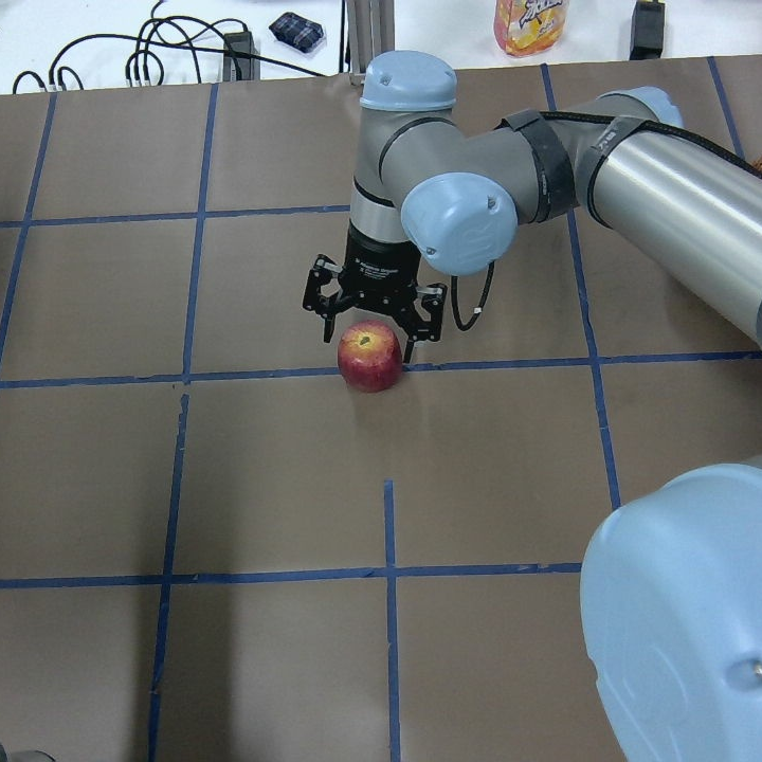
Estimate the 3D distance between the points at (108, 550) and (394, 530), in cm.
31.4
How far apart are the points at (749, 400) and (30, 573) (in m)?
0.82
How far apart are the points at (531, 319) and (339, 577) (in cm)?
38.4
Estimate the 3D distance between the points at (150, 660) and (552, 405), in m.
0.52
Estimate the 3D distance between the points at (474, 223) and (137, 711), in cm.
58.2
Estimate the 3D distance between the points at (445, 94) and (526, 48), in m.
0.68
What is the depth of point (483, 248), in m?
0.55
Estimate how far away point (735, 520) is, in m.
0.24
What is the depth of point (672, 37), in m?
1.18
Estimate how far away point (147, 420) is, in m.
0.87
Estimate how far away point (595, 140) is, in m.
0.53
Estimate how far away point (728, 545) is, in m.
0.23
